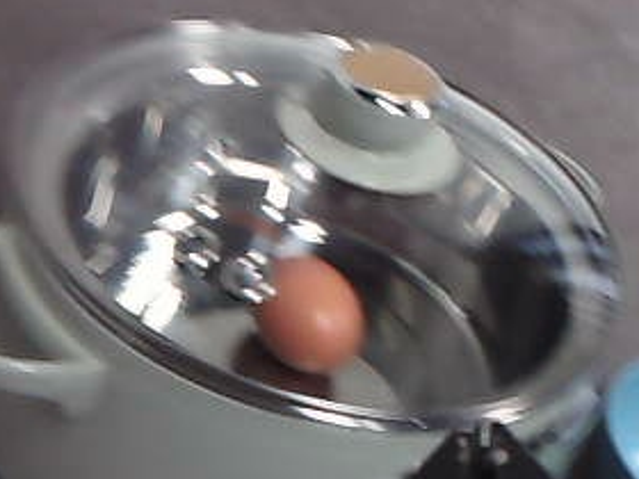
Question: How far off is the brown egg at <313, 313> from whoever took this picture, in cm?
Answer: 44.2 cm

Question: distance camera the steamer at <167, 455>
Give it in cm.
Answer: 33.7 cm

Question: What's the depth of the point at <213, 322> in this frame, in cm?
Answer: 47.2 cm

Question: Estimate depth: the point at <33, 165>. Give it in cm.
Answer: 37.1 cm

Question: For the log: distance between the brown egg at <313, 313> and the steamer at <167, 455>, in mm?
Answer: 120 mm

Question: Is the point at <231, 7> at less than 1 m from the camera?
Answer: yep

